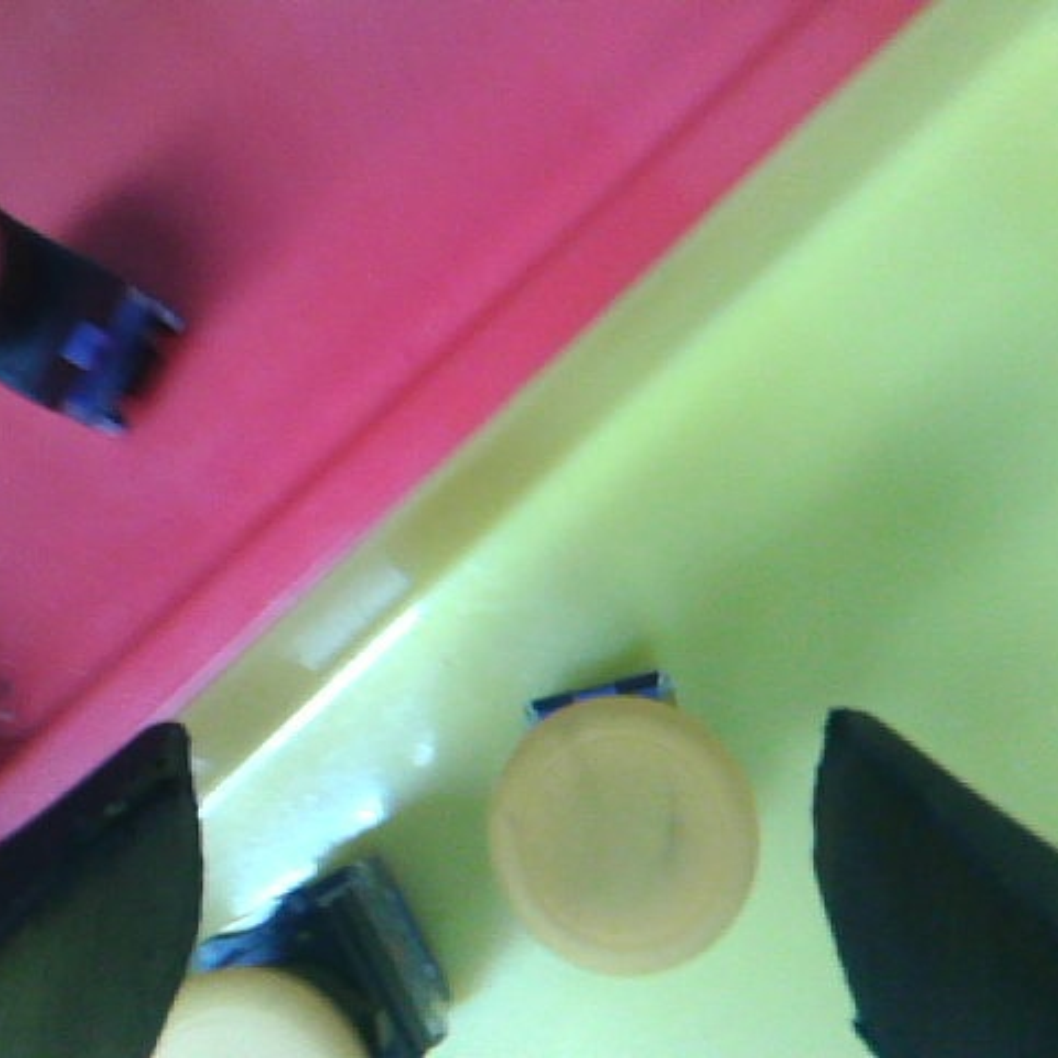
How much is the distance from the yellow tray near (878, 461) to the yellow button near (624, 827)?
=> 11.2 centimetres
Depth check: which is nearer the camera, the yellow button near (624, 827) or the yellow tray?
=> The yellow button
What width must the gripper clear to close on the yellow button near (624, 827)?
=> 3.7 centimetres
